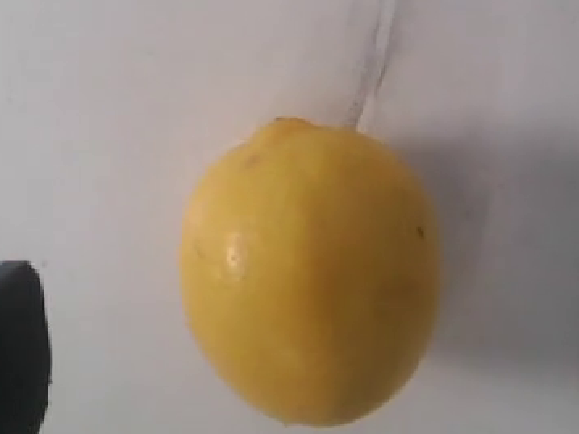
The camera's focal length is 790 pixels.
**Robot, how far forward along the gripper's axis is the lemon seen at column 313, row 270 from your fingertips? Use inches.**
1.1 in

